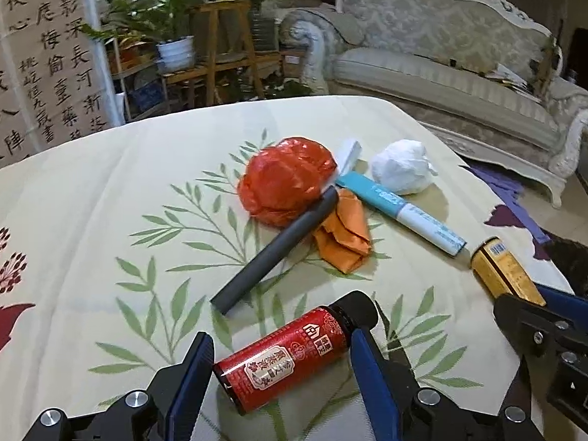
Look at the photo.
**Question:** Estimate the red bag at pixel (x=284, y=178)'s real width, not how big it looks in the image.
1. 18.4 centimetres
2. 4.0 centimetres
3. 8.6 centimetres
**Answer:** 2. 4.0 centimetres

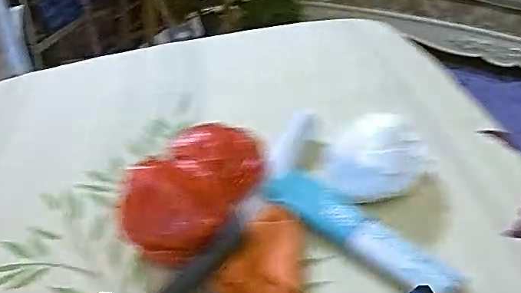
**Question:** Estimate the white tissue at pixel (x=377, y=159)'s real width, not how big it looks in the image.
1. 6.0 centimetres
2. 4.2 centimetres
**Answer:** 2. 4.2 centimetres

